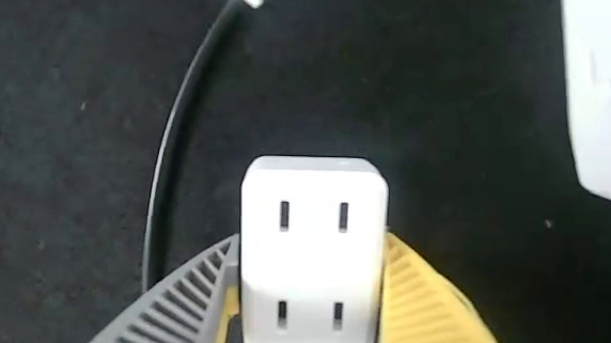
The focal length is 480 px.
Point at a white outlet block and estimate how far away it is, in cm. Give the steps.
Location: (314, 287)
Edge pixels: (240, 275), (380, 280)
Size in pixels = √((380 - 240)² + (280 - 275)²) = 140 px
True size ≈ 3.2 cm
Distance from the camera = focal length · true size / size in pixels = 480 · 3.2 / 140 = 11.0 cm
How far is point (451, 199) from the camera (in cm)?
12.8
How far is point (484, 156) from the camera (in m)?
0.13
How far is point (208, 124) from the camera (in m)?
0.13
